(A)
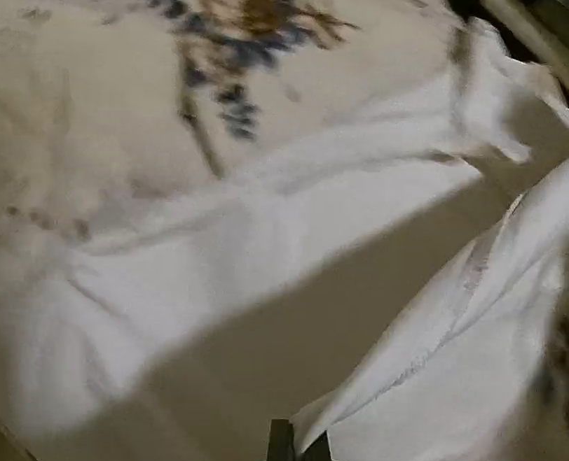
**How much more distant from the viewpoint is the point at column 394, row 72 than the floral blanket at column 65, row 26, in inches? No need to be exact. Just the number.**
2

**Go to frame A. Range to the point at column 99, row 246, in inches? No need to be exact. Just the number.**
9

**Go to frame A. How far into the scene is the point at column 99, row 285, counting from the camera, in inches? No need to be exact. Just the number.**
9

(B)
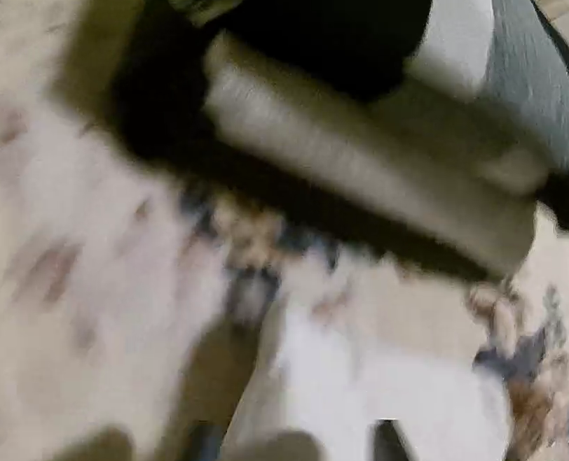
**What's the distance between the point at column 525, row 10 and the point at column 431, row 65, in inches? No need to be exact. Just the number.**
4

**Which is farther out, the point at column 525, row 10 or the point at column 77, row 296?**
point at column 525, row 10

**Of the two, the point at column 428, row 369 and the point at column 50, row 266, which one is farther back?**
point at column 428, row 369

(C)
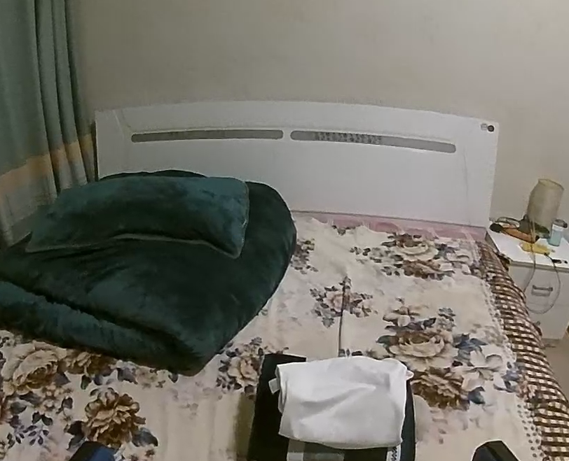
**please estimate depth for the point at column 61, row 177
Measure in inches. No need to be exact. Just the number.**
62

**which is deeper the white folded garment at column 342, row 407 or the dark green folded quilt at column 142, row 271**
dark green folded quilt

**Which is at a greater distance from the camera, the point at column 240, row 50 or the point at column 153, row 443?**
point at column 240, row 50

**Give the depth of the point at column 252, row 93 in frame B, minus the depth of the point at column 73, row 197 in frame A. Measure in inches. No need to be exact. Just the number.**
-4

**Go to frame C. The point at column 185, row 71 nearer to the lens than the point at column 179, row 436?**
Nope.

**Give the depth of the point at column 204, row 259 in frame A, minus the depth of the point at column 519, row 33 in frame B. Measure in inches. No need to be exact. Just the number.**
3

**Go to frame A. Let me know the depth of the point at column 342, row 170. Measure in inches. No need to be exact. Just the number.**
11

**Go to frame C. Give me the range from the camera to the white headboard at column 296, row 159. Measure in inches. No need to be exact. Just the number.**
65

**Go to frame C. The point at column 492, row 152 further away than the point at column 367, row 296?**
Yep.

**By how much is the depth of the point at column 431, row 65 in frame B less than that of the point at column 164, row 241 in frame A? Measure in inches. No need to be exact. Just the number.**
4

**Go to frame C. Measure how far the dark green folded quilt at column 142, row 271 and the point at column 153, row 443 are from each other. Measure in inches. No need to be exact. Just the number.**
16

